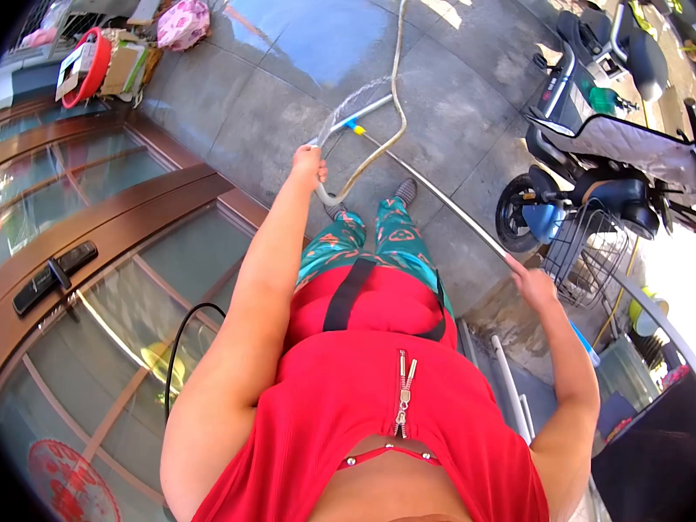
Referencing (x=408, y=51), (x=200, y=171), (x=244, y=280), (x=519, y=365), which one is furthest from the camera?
(x=519, y=365)

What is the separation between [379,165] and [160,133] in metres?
1.458

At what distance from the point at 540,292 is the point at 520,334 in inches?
60.22

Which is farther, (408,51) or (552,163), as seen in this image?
(408,51)

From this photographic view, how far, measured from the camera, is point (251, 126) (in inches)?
47.39

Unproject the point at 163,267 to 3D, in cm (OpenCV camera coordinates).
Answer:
(-111.9, 5.6, 133.3)

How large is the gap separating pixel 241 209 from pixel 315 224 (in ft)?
1.284

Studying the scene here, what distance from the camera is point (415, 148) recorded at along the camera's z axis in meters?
1.132

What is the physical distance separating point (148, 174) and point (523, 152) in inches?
75.00

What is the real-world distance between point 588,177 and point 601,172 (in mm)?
62

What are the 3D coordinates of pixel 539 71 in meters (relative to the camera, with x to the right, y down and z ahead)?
(0.975, -0.968, 0.842)

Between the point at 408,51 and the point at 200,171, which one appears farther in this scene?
the point at 200,171

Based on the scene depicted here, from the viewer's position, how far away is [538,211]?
857 mm

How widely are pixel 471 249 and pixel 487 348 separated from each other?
0.714 m

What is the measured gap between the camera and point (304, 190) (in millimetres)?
454

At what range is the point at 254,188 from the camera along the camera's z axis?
4.345ft

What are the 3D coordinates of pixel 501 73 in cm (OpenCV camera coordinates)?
(72.6, -89.7, 88.7)

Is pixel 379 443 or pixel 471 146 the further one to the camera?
pixel 471 146

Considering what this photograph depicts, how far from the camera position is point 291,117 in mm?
1150

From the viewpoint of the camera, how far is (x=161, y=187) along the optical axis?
1.040 meters

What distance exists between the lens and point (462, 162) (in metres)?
1.137

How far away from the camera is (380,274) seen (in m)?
0.427

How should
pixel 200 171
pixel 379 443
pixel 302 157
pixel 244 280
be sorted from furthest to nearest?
pixel 200 171, pixel 302 157, pixel 244 280, pixel 379 443
